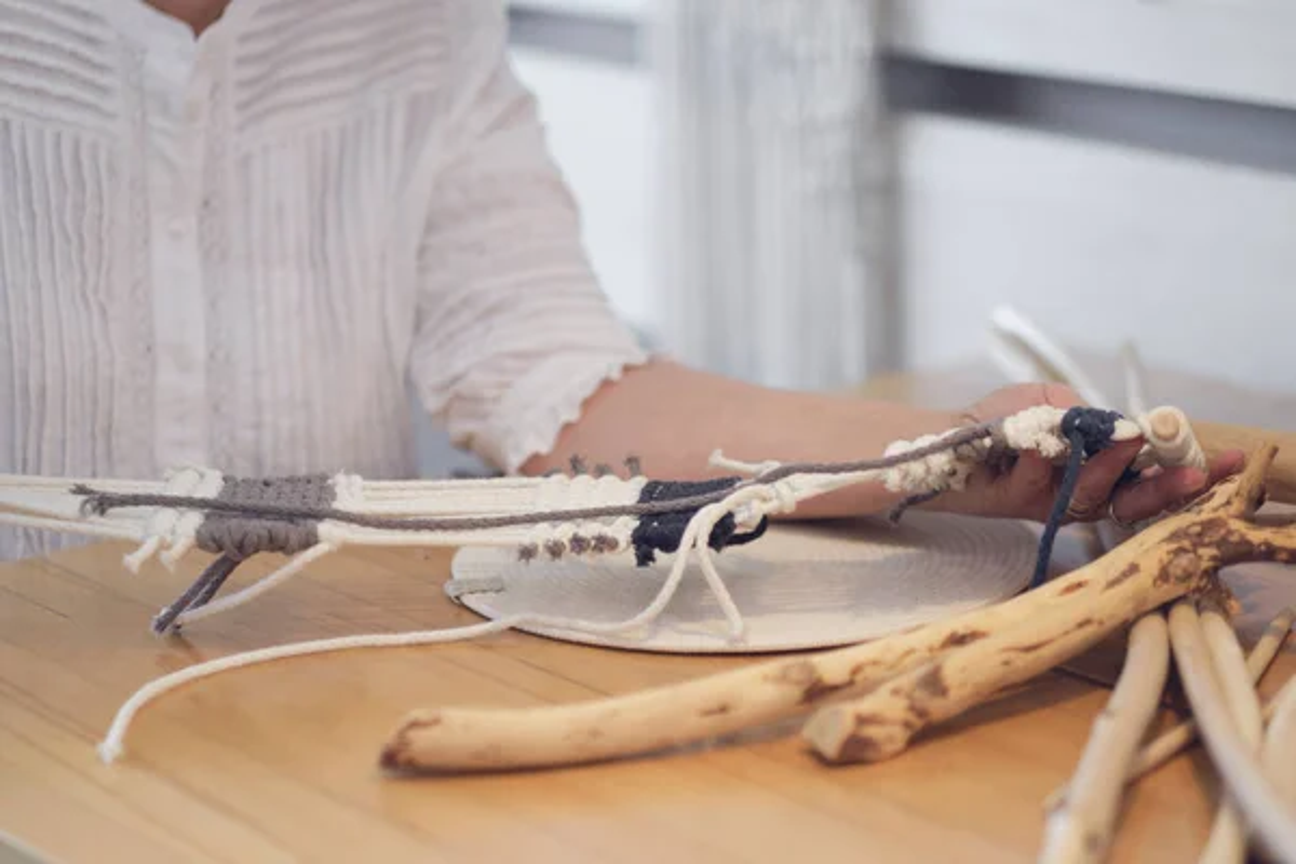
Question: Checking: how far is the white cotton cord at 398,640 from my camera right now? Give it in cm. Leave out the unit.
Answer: 127.2

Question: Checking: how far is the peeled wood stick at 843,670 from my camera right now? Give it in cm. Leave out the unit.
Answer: 116.0

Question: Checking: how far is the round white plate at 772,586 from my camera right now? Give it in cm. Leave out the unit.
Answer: 131.6

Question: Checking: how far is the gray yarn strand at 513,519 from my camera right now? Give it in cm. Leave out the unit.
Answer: 125.5

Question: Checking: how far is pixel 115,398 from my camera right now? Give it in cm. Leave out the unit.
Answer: 159.8

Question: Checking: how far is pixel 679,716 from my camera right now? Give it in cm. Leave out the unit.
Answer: 113.7

